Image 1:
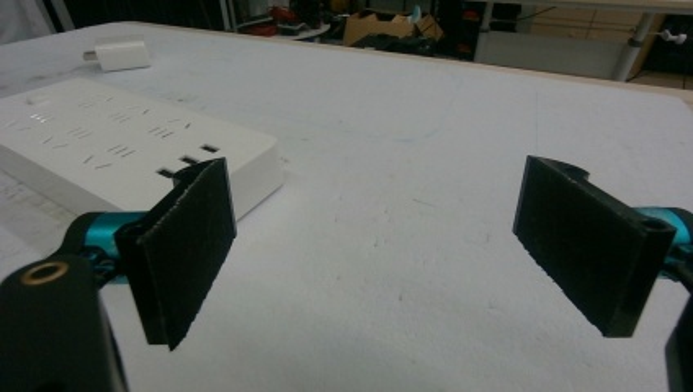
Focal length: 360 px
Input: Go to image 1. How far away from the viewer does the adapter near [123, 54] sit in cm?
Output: 38.9
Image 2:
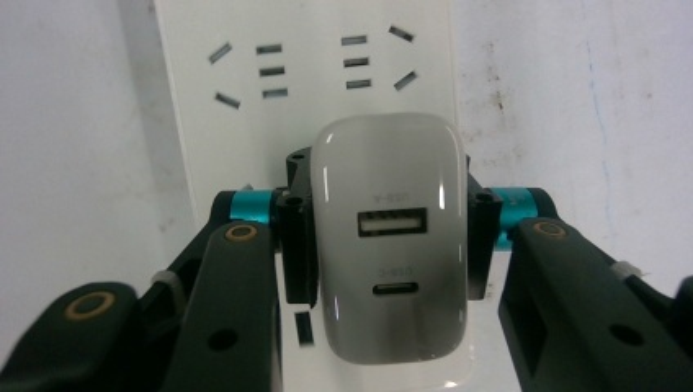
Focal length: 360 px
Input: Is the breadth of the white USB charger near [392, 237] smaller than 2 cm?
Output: No
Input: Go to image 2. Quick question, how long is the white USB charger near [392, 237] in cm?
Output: 5.7
